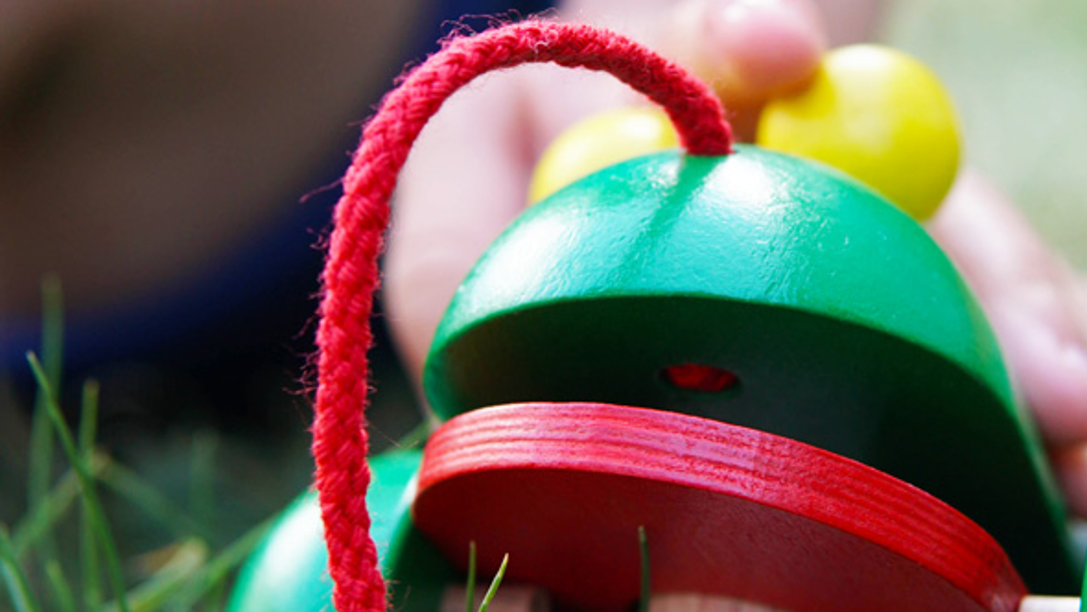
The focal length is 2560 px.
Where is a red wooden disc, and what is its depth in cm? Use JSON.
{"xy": [713, 526], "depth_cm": 26.6}
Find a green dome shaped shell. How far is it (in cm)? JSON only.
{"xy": [758, 330], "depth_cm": 26.2}
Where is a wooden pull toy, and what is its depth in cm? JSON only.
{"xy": [829, 528], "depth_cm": 25.9}
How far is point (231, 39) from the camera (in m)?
0.392
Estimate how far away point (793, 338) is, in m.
0.263
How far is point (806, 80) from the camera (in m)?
0.300
